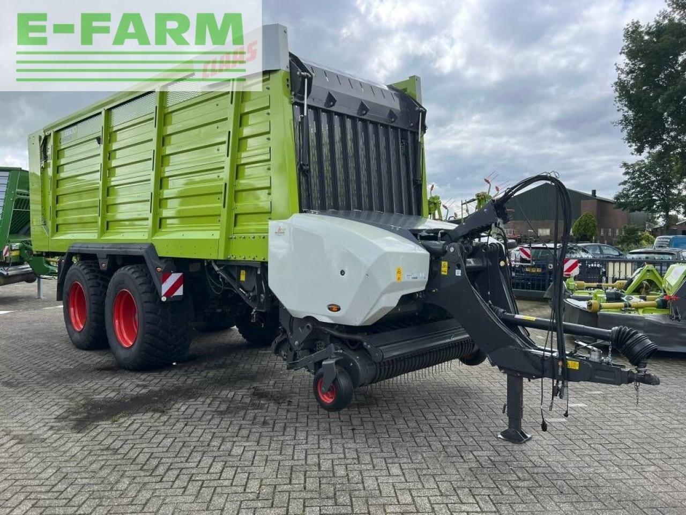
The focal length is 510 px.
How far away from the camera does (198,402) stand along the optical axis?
178 inches

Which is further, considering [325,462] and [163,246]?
[163,246]

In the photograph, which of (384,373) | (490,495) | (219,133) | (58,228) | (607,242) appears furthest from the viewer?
(607,242)

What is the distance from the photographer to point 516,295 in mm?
11664

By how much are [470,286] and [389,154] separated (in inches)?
78.0

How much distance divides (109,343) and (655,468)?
537 cm

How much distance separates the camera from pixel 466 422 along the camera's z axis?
398 centimetres

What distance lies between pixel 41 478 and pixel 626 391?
4.83 metres

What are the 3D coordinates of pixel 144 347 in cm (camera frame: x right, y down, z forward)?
(-204, 93, 526)

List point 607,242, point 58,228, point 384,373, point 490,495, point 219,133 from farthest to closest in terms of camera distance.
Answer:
point 607,242 → point 58,228 → point 219,133 → point 384,373 → point 490,495

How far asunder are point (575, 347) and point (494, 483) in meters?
1.02

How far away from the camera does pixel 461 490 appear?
293 cm

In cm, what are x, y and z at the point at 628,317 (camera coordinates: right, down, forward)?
(336, 71, 600)

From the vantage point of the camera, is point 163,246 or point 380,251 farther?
point 163,246

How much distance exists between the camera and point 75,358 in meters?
6.23

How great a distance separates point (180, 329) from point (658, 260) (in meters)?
7.74

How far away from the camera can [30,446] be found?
3580mm

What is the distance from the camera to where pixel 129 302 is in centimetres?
586

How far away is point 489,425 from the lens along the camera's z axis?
12.8 feet

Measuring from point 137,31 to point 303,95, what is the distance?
288 cm

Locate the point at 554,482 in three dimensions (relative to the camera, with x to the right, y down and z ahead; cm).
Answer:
(126, 133, 302)

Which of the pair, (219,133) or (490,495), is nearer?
(490,495)

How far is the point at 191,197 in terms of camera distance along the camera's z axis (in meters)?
4.85
